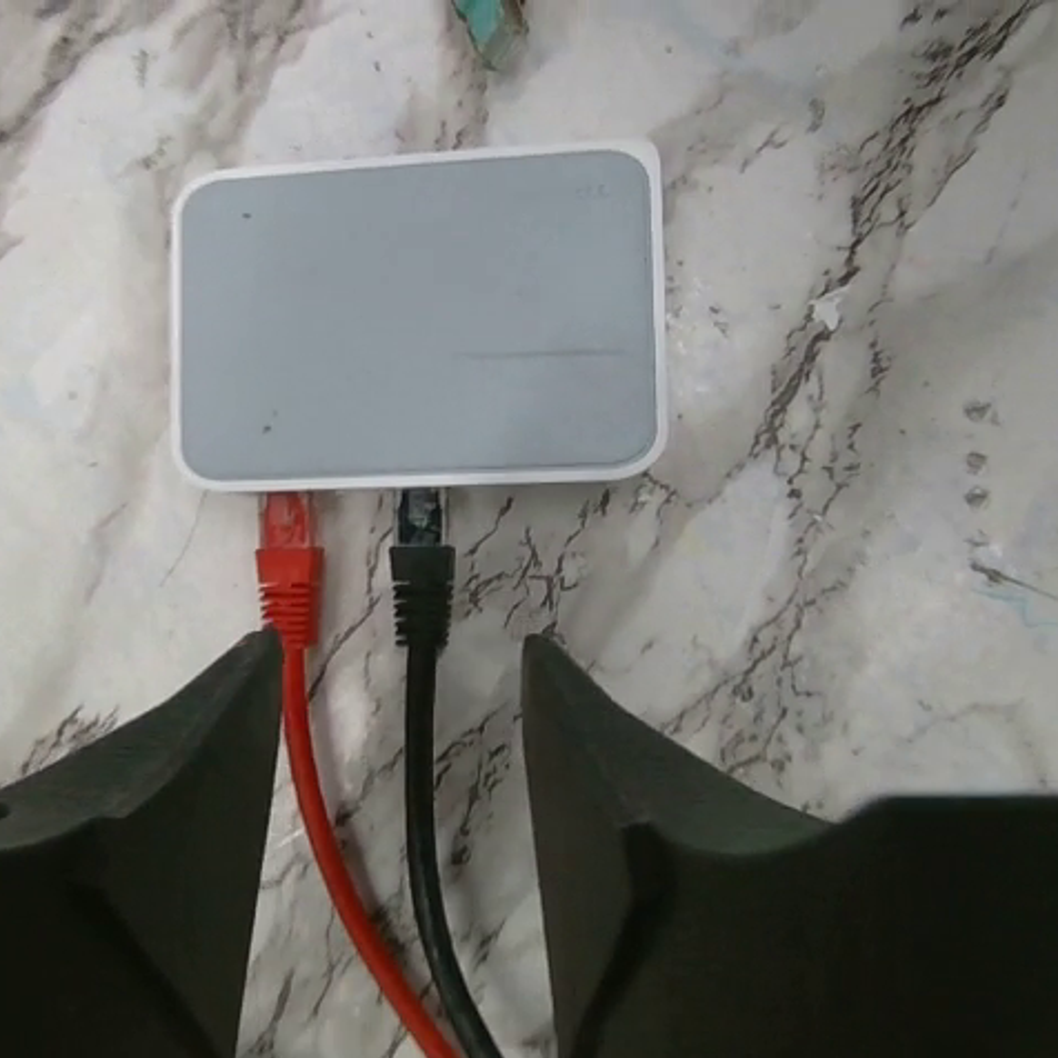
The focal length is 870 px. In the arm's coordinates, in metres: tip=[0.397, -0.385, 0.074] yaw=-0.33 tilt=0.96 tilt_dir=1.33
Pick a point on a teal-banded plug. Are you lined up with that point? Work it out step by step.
Teal-banded plug: pixel (485, 32)
Going straight down, the gripper lands at: (433, 647)
Offset right in the picture ≈ 0.012 m
Offset up in the picture ≈ 0.138 m
Picture right, in the arm's axes = (cos(yaw), sin(yaw)) = (cos(-0.33), sin(-0.33)) = (0.946, -0.324)
Picture up, in the arm's axes = (-sin(yaw), cos(yaw)) = (0.324, 0.946)
Move = offset right × picture right + offset up × picture up = 0.012 × (0.946, -0.324) + 0.138 × (0.324, 0.946) = (0.056, 0.127) m
New position = tip + move = (0.397, -0.385) + (0.056, 0.127) = (0.453, -0.258) m
Distance to move = √(0.056² + 0.127²) = 0.139 m
Lined up (within 0.02 m)? 0.139 ≥ 0.02, so no
